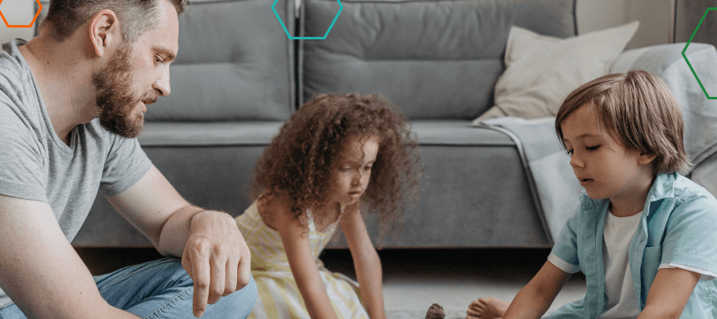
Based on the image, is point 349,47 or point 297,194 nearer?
point 297,194

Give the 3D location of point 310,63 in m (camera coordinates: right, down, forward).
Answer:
(-0.16, -0.32, 2.28)

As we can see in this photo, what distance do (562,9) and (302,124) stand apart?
1311mm

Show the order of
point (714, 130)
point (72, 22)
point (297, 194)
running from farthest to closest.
1. point (714, 130)
2. point (297, 194)
3. point (72, 22)

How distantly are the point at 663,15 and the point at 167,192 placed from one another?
2.23m

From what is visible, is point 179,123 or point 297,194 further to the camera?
point 179,123

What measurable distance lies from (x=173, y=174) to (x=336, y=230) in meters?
0.43

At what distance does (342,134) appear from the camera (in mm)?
1305

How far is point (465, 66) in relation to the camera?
2.29m

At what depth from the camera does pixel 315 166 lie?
1.31m

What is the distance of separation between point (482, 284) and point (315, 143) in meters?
0.72

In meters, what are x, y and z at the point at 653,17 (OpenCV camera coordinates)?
(1.09, -0.52, 2.64)

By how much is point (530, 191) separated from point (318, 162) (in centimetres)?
62

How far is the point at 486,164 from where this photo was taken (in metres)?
1.67

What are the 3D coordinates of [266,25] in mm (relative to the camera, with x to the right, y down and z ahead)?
(-311, -451, 2244)

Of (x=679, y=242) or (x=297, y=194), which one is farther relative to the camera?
(x=297, y=194)

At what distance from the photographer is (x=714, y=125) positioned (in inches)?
63.1

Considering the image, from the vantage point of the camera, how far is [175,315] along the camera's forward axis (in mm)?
894

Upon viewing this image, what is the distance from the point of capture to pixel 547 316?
1204 millimetres

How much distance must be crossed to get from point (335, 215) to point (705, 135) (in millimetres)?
867

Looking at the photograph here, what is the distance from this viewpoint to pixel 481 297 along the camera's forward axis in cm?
154

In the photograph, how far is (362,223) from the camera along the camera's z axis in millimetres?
1462

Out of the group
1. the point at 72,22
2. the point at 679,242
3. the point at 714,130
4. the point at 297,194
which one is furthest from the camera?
the point at 714,130
